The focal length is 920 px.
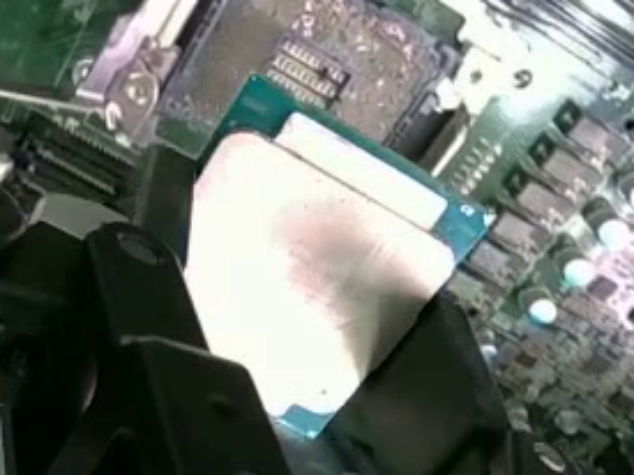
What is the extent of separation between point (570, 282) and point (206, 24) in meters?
0.121

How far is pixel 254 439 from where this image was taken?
0.085m

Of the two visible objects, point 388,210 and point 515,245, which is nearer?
point 388,210

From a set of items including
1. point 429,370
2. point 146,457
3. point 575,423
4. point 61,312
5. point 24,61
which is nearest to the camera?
point 146,457

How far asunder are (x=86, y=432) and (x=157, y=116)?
6.14 inches

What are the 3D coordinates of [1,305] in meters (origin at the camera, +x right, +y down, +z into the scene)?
(-0.036, 0.008, 0.101)

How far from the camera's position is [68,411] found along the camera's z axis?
0.342 feet

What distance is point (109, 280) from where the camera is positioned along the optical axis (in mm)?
102

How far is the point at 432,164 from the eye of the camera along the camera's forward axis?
0.245 metres

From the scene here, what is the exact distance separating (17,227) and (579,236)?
7.44 inches

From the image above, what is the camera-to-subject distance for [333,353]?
0.523 feet

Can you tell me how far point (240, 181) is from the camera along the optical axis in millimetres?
144

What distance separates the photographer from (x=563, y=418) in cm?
29.0

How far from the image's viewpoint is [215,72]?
9.21 inches

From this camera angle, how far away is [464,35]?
0.234 m

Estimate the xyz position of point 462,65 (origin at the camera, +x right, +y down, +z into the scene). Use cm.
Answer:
(3.5, -4.2, 23.6)

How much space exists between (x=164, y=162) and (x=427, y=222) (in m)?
0.043

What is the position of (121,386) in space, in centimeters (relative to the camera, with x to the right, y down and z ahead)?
(-2.0, 1.5, 8.9)

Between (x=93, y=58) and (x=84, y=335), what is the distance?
0.145 metres

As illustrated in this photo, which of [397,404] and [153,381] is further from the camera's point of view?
[397,404]

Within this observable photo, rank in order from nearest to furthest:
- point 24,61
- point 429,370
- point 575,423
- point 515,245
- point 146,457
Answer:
point 146,457, point 429,370, point 24,61, point 515,245, point 575,423

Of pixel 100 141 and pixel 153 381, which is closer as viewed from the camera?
pixel 153 381

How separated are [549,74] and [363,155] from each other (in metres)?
0.111
